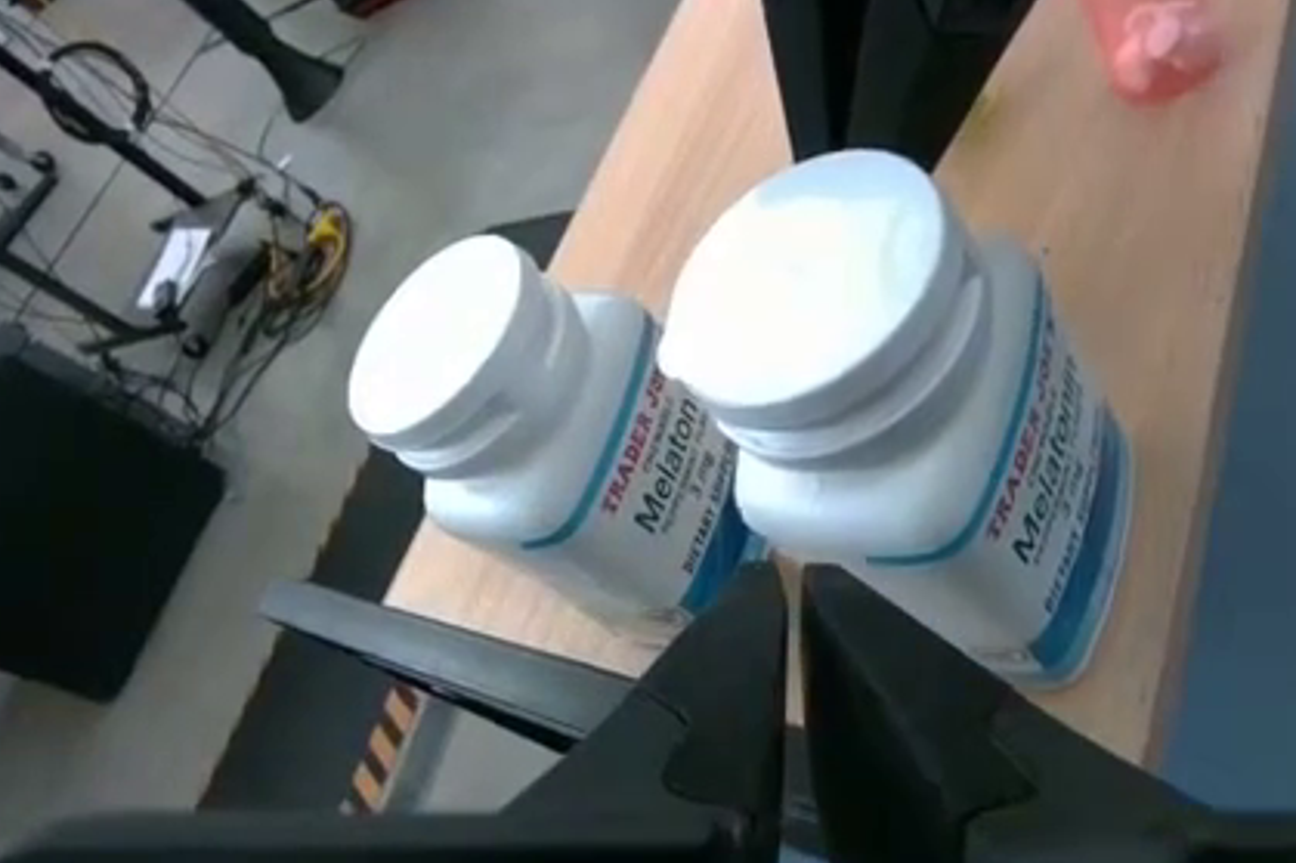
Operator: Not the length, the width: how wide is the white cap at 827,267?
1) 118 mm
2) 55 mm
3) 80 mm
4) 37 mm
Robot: 4
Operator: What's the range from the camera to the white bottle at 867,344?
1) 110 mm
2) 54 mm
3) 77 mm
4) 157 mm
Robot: 1
